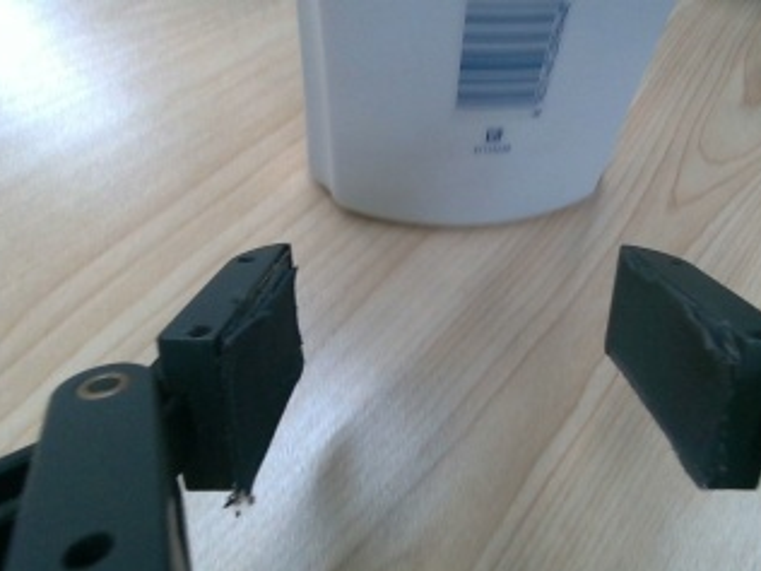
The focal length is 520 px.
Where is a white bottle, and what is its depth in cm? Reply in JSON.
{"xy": [468, 92], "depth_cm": 13.1}
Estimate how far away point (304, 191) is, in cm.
18.1
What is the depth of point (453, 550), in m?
0.127
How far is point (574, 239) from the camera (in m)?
0.175
